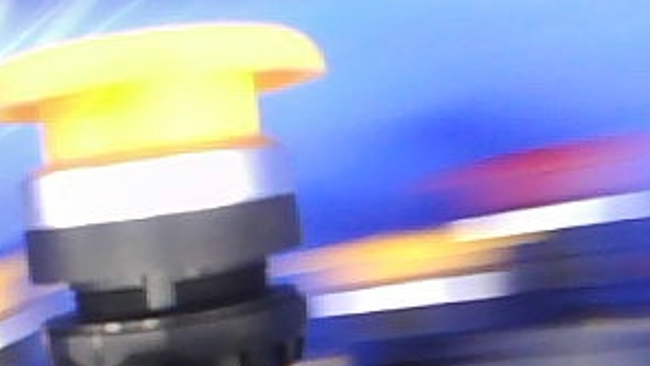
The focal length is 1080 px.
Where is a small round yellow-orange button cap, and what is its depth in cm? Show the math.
Pixel: (154, 90)
Endpoints: (137, 32), (153, 154)
Span in the image = sqrt((153 - 137)^2 + (154 - 32)^2) = 123 px
Physical span ≈ 1.2 cm
Depth = focal length * physical span / span in the image = 1080 * 1.2 / 123 = 10.5 cm
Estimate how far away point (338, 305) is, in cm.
24.4
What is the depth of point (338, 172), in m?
0.272
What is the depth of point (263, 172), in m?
0.108
